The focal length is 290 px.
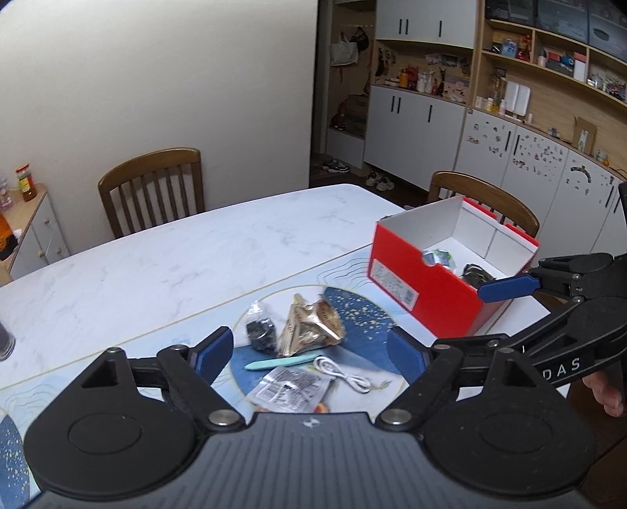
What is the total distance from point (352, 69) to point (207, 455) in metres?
3.37

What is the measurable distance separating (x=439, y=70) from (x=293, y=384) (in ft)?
9.08

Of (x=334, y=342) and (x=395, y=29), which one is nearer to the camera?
(x=334, y=342)

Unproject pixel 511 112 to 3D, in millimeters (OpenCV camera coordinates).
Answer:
(1513, -1115, 1607)

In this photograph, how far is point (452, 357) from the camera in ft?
0.28

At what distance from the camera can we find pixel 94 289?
0.43 metres

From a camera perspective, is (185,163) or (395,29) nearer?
(185,163)

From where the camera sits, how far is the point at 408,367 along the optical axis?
0.379 ft

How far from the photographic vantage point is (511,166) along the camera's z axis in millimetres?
1588

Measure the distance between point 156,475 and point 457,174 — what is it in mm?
1135

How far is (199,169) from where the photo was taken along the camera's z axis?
3.717 feet

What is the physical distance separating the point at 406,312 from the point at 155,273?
443mm

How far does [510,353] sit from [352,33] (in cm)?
352.6

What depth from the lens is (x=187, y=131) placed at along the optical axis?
1.07m

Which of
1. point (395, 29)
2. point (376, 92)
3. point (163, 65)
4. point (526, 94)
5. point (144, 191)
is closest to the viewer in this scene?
point (163, 65)

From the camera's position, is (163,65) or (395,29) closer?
(163,65)

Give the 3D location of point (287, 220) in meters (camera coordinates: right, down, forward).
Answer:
(-0.053, -0.089, 0.654)

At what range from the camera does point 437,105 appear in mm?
1901

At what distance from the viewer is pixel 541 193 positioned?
1.45 meters

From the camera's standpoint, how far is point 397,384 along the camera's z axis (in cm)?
33.9

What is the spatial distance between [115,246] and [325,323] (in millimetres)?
496

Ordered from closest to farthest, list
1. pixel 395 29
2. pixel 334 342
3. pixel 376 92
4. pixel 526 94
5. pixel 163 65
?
pixel 334 342
pixel 163 65
pixel 526 94
pixel 395 29
pixel 376 92

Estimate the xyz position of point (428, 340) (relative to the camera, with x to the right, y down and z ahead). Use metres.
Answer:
(0.175, 0.119, 0.398)
